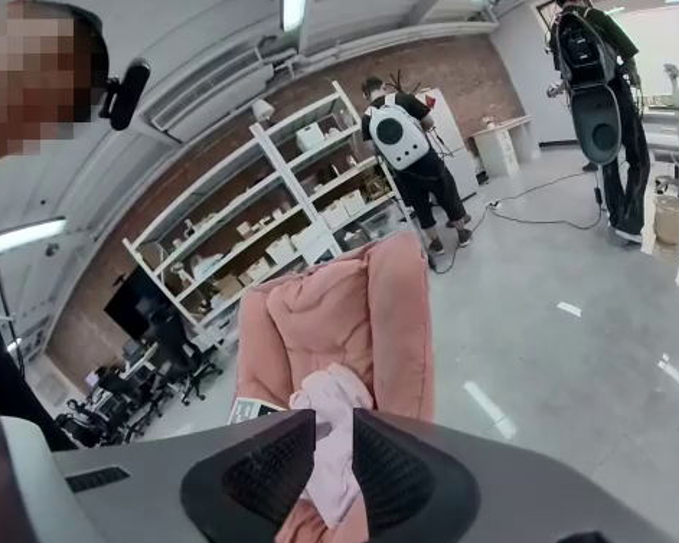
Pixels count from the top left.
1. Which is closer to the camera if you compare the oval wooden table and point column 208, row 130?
not in the image
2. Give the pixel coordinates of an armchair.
column 343, row 311
